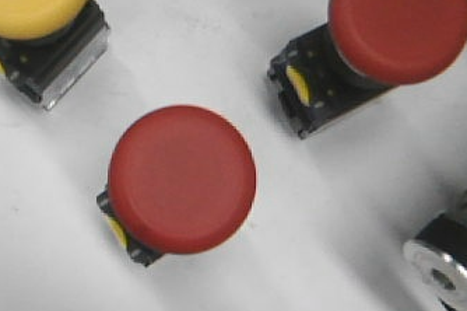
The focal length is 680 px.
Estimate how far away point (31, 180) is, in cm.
24.6
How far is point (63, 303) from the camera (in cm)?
24.2
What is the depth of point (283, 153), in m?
0.254
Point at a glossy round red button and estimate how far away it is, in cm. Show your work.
Pixel: (182, 168)
Endpoints: (108, 179), (255, 179)
Apparent size = 255 − 108 = 147 px
Real size ≈ 3.8 cm
Depth = focal length × real size ÷ apparent size = 680 × 3.8 ÷ 147 = 17.6 cm
